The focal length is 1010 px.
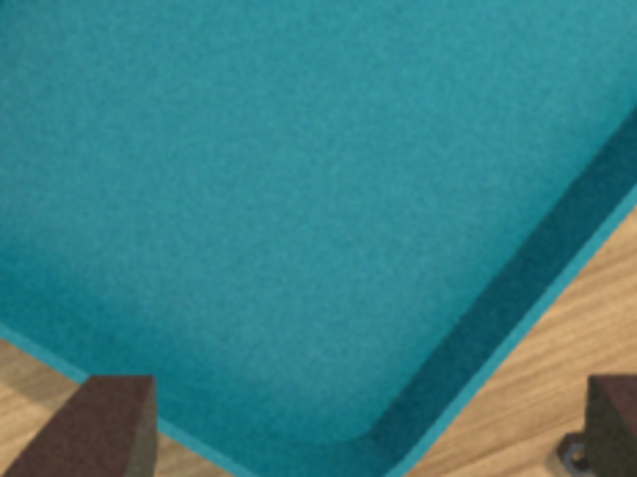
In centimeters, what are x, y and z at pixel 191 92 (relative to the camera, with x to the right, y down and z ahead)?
(-4.6, -5.3, 36.3)

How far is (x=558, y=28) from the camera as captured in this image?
360 millimetres

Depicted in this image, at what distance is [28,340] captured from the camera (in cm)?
36.2

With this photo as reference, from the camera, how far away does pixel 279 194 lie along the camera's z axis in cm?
37.9

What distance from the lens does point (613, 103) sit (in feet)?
1.22

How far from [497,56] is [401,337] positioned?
117 millimetres

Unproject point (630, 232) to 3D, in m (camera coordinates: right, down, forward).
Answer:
(0.119, -0.003, 0.394)

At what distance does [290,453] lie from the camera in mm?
412

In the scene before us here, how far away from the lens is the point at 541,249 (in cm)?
38.2

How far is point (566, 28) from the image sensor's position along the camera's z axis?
0.36 metres

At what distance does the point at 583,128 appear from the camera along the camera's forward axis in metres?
0.37
